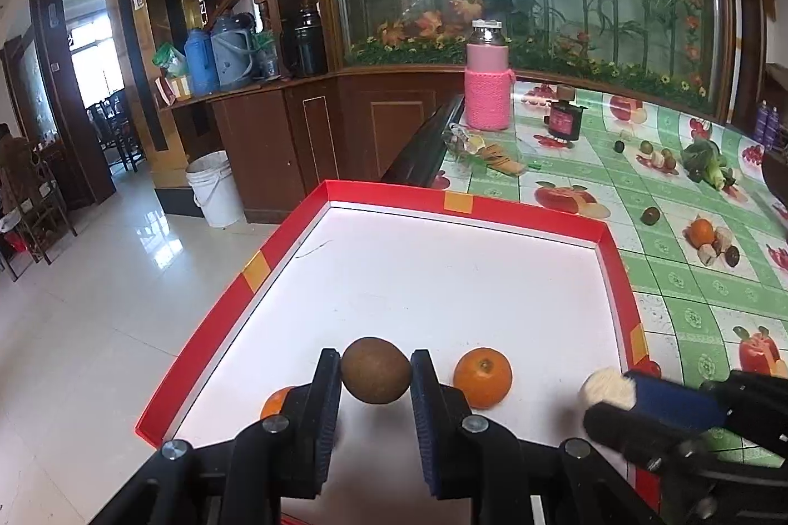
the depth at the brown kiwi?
0.107 m
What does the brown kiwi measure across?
0.024 m
